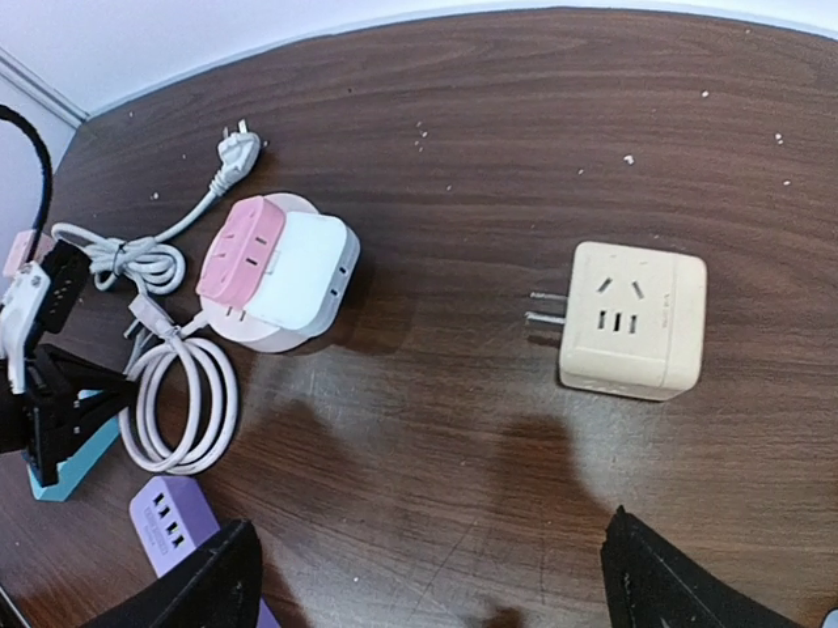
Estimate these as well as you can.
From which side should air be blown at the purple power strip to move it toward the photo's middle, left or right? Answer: Left.
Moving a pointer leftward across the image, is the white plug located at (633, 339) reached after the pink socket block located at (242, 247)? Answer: No.
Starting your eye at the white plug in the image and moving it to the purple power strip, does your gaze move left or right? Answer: Left.
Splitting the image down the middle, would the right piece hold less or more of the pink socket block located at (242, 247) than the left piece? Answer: Less.
